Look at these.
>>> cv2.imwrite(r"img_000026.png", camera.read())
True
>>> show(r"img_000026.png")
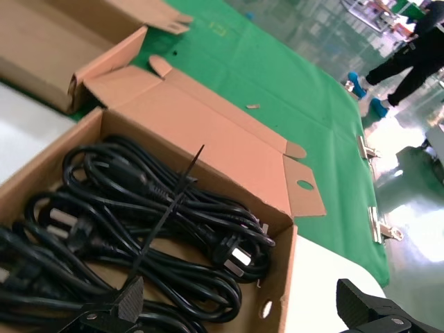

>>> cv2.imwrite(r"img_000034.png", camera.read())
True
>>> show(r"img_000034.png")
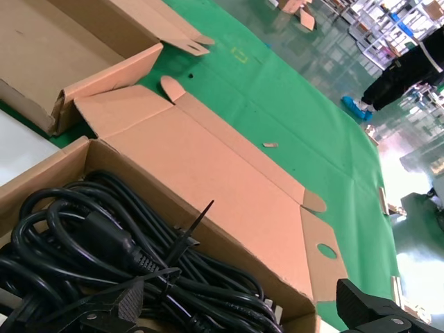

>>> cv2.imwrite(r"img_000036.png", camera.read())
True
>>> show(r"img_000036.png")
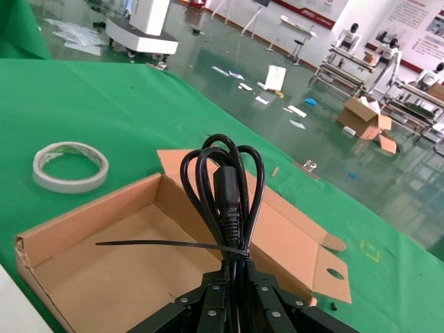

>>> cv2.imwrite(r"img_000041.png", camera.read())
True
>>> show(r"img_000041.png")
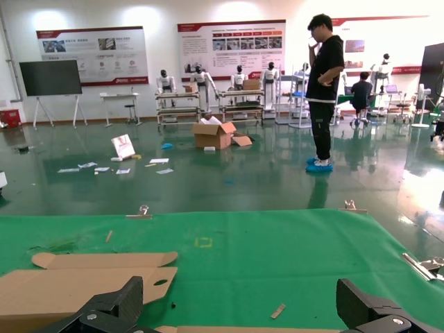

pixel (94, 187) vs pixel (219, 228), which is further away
That's pixel (94, 187).
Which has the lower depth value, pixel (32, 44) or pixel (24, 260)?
Pixel (24, 260), by the look of it.
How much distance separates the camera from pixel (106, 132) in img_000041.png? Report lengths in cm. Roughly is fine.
The depth is 617 cm.
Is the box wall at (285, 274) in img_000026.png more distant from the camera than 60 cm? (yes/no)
No
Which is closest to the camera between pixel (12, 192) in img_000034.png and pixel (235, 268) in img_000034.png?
I'd say pixel (12, 192) in img_000034.png.
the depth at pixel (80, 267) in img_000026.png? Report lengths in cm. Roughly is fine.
It's 20 cm away.
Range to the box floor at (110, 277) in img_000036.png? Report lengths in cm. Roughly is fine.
It's roughly 28 cm from the lens.
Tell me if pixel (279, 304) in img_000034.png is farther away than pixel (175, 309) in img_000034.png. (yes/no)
Yes
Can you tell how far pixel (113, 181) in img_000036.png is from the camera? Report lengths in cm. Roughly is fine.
Approximately 39 cm.
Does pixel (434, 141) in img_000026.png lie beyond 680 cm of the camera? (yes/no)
No
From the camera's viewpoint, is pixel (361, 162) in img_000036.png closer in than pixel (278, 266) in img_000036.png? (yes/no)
No
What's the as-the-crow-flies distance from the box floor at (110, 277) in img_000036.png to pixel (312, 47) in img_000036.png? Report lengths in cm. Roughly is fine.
I'd say 735 cm.
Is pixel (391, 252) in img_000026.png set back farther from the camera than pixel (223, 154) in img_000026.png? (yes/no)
Yes
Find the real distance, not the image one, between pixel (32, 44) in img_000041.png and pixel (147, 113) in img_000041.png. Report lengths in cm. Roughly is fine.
roughly 312 cm
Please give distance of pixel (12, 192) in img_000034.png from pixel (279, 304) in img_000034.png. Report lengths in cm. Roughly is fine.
Roughly 23 cm.
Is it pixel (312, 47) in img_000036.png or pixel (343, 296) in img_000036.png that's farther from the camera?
Pixel (312, 47) in img_000036.png.
